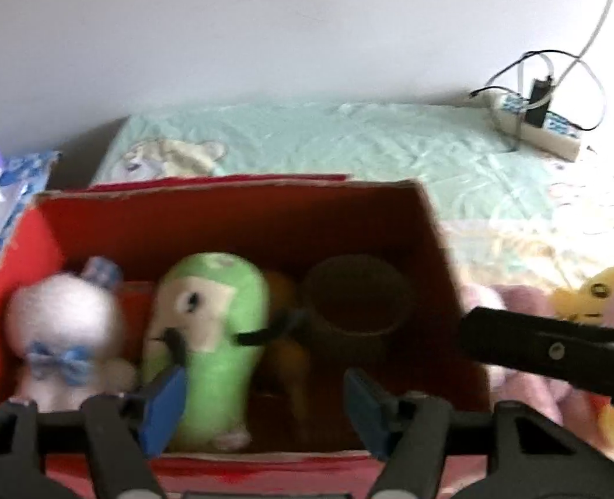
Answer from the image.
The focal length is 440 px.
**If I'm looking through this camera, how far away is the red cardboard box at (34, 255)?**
~10.6 inches

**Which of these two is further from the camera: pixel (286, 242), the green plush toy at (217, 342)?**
pixel (286, 242)

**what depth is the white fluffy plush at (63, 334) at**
~8.6 inches

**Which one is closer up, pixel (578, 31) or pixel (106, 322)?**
pixel (106, 322)

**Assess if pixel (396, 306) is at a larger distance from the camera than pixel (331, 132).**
no

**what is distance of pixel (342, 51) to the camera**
~23.5 inches

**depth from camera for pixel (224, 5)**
~20.8 inches

